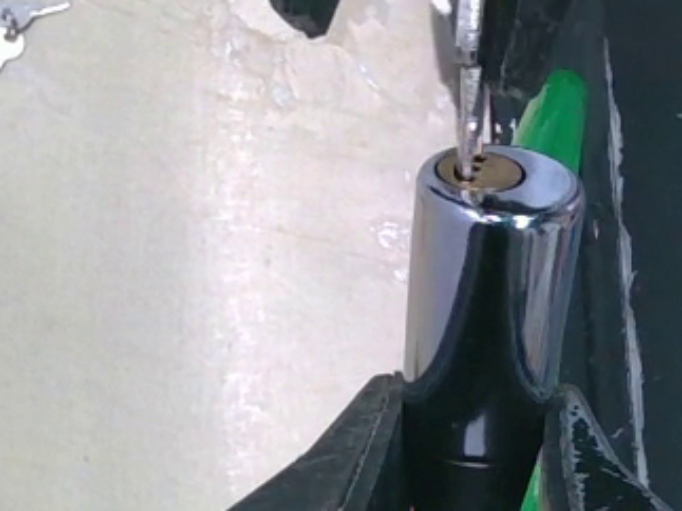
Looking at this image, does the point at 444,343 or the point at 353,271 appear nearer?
the point at 444,343

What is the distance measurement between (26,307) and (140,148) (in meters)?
0.088

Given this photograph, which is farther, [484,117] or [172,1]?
[172,1]

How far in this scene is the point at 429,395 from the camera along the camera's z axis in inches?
4.72

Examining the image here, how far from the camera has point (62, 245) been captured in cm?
44.7

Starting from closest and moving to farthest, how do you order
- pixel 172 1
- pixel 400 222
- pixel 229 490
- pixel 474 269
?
1. pixel 474 269
2. pixel 229 490
3. pixel 400 222
4. pixel 172 1

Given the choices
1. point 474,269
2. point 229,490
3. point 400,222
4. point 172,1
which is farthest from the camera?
point 172,1

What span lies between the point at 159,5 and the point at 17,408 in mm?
203

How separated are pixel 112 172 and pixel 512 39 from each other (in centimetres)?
37.4

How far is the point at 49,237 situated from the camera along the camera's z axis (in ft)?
1.469

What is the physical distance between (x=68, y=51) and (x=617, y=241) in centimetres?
28.2

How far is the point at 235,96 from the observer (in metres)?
0.464

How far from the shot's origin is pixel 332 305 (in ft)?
1.439

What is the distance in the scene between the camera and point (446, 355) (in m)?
0.116

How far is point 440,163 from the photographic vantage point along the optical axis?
0.380 ft

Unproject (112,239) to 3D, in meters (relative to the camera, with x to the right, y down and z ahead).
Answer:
(-0.101, -0.007, 0.448)

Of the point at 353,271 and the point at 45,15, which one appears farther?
the point at 45,15

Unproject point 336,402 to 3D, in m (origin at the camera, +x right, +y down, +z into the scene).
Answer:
(0.000, 0.068, 0.427)

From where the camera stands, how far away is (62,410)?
42.9 cm

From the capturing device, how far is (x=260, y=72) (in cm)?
46.7

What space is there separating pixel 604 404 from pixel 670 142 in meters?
0.141

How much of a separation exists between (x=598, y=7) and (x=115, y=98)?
0.249 metres

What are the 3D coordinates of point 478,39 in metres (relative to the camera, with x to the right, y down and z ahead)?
(0.016, -0.025, 0.105)
